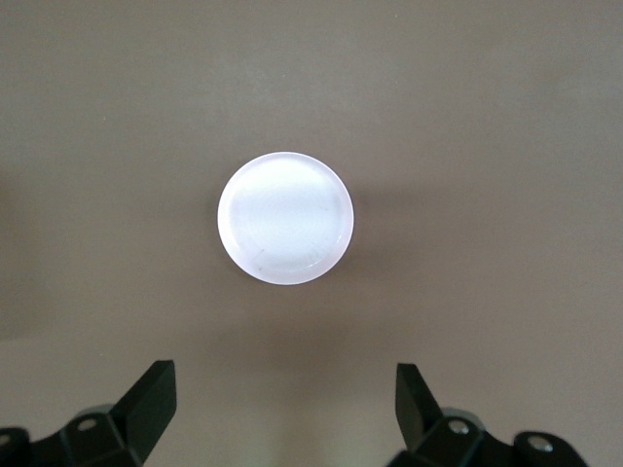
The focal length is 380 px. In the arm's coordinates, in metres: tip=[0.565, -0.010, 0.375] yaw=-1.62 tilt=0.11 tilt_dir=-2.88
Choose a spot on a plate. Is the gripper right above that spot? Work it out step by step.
Plate: at (286, 218)
Spot straight below the gripper: (294, 219)
Gap right in the image ≈ -0.011 m
Gap up in the image ≈ 0.002 m
Image right, in the arm's axes = (cos(yaw), sin(yaw)) = (cos(-1.62), sin(-1.62)) = (-0.049, -0.999)
Image up, in the arm's axes = (-sin(yaw), cos(yaw)) = (0.999, -0.049)
Move = gap right × image right + gap up × image up = -0.011 × (-0.049, -0.999) + 0.002 × (0.999, -0.049) = (0.003, 0.011) m
New position = tip + move = (0.565, -0.010) + (0.003, 0.011) = (0.568, 0.001) m
Distance to move = √(0.003² + 0.011²) = 0.011 m
Lined up (within 0.02 m)? 0.011 < 0.02, so yes
